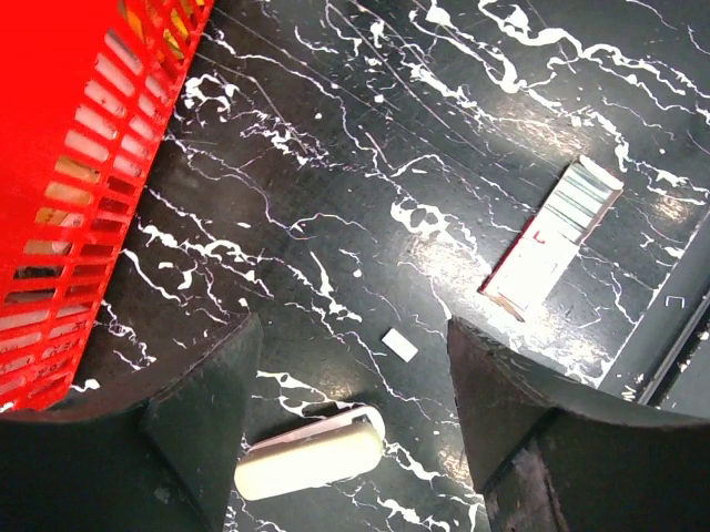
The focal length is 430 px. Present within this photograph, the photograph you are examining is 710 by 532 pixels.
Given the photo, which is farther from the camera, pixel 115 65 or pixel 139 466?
pixel 115 65

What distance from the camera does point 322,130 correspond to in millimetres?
335

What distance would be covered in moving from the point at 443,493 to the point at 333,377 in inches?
4.70

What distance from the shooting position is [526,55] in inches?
13.04

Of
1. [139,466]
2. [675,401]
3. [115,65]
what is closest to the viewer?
[139,466]

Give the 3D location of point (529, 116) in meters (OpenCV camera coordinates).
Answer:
(0.133, -0.117, 0.329)

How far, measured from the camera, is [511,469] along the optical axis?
0.09m

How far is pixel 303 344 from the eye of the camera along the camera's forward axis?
32.9 centimetres

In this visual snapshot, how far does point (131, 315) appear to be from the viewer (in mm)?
336

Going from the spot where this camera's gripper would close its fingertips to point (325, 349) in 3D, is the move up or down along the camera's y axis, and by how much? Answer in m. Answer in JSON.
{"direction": "down", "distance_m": 0.041}

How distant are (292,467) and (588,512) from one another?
24.7cm

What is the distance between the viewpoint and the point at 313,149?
335 millimetres

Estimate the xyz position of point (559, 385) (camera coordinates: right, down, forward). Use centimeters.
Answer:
(4.1, 2.3, 8.7)

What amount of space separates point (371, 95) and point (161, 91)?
0.505 ft

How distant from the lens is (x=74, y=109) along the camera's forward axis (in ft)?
0.74

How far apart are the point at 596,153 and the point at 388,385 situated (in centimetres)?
23.6

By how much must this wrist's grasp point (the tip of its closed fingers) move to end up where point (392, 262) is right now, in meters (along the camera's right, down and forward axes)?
(0.029, -0.025, 0.180)

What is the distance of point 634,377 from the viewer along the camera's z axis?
13.11 inches

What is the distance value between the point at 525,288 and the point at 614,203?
9.7cm

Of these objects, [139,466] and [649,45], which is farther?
[649,45]

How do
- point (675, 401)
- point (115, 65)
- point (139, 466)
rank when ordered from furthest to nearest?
point (675, 401)
point (115, 65)
point (139, 466)

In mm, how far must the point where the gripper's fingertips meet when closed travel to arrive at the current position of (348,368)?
187

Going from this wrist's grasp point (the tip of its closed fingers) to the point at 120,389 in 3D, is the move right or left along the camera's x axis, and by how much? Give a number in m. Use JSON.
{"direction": "left", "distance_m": 0.044}

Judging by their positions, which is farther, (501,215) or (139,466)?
(501,215)

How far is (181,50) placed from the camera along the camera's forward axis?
1.017 ft

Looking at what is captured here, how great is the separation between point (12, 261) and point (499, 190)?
1.020 feet

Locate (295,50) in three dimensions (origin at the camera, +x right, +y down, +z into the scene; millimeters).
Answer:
(-48, -173, 339)
